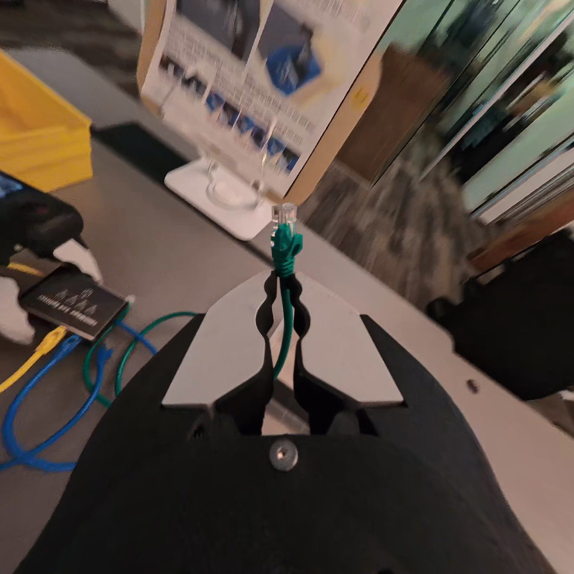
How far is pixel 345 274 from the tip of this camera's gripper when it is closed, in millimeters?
467

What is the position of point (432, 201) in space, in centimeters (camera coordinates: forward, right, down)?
(318.9, 193.0, -113.0)

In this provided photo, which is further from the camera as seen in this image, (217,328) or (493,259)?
(493,259)

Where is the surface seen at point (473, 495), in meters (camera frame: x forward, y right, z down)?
(0.048, 0.037, 0.041)

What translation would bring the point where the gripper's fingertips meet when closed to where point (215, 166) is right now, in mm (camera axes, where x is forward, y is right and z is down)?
(417, -166, -274)

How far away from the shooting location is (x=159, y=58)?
36.8cm

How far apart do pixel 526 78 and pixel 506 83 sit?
1748 millimetres

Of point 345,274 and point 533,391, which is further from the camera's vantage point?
point 533,391

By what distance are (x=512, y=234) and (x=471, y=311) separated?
229.8 centimetres

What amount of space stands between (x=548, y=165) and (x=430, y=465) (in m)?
4.33

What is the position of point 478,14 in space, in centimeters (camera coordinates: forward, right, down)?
(398.9, 317.7, -451.9)

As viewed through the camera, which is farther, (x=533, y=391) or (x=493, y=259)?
(x=493, y=259)

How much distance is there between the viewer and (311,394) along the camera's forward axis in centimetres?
7.1

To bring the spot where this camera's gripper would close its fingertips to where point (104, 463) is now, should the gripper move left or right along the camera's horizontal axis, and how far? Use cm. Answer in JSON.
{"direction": "left", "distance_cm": 3.8}

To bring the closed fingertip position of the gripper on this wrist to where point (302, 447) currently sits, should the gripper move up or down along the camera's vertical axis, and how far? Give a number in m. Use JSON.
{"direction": "down", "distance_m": 0.041}

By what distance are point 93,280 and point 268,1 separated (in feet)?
1.38

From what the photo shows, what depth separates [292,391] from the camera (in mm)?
383

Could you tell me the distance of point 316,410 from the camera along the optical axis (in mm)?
72

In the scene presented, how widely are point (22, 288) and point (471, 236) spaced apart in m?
3.91

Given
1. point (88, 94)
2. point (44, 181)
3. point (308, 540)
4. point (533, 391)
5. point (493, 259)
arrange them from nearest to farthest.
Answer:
point (308, 540)
point (44, 181)
point (88, 94)
point (533, 391)
point (493, 259)

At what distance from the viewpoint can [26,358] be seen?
0.915 ft

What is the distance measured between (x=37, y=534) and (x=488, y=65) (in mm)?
6307

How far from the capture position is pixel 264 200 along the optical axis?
59.9cm

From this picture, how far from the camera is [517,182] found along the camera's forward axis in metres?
3.02

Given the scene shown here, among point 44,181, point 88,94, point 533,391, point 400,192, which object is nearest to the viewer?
point 44,181

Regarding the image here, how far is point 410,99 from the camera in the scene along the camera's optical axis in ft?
6.66

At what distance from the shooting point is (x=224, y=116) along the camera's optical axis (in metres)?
0.38
